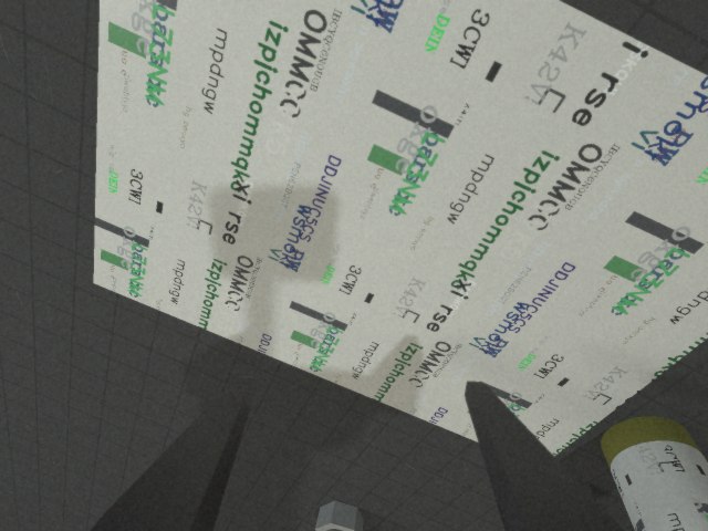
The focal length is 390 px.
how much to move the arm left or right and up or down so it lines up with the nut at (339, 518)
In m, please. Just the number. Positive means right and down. [-0.015, 0.204]
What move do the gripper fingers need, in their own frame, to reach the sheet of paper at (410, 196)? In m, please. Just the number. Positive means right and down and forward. [0.022, -0.054, 0.058]
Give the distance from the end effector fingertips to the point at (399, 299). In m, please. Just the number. 0.068
